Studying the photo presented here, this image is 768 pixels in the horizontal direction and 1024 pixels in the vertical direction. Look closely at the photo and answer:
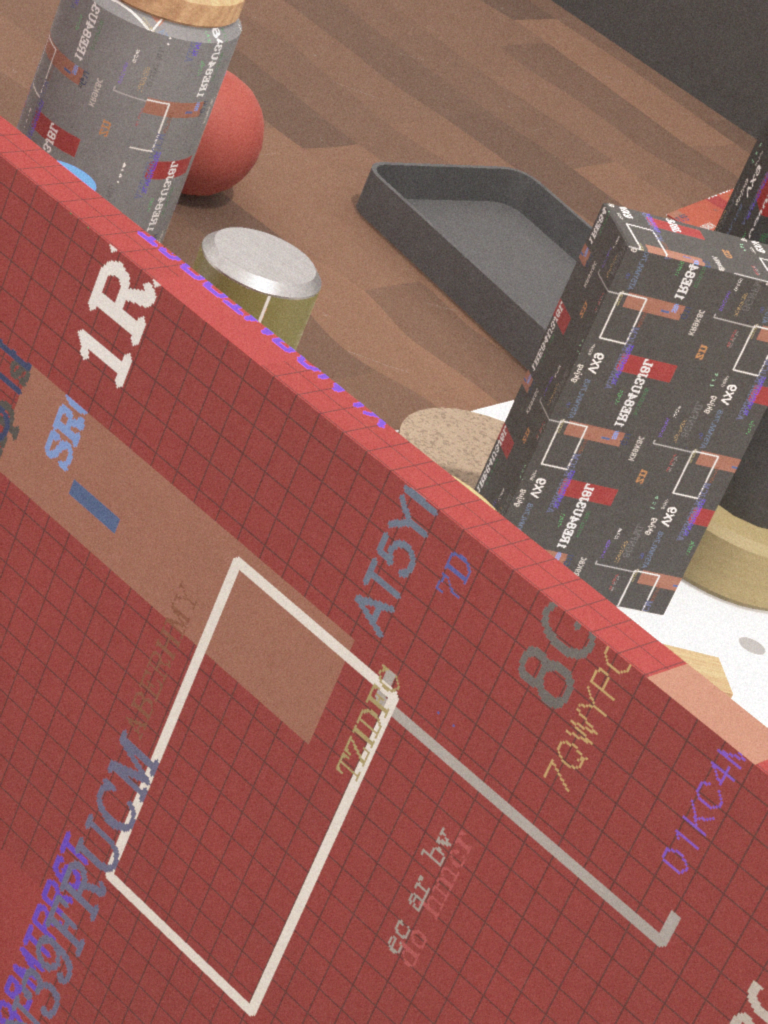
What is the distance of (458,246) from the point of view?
1676 mm

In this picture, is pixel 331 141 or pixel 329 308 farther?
pixel 331 141

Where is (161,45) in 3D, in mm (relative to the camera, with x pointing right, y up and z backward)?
(-106, 222, -1431)

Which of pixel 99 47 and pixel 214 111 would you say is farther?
pixel 214 111

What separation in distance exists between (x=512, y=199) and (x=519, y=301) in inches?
5.07

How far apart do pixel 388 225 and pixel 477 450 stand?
0.230m

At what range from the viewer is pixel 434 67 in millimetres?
1920

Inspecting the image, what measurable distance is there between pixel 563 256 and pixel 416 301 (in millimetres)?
148

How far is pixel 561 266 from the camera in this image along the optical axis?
170.6 centimetres

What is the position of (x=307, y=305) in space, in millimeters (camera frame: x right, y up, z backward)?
(-32, 86, -1247)

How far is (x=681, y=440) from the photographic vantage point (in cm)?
134.8

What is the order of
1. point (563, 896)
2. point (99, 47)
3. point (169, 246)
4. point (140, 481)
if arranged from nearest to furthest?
point (563, 896) → point (140, 481) → point (99, 47) → point (169, 246)

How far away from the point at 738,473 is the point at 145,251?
0.559 metres

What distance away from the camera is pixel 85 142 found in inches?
57.33

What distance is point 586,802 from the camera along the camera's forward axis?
842mm

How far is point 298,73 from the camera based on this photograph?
5.983ft

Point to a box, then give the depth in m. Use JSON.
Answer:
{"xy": [637, 404], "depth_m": 1.332}

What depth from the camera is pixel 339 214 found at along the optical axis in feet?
5.463
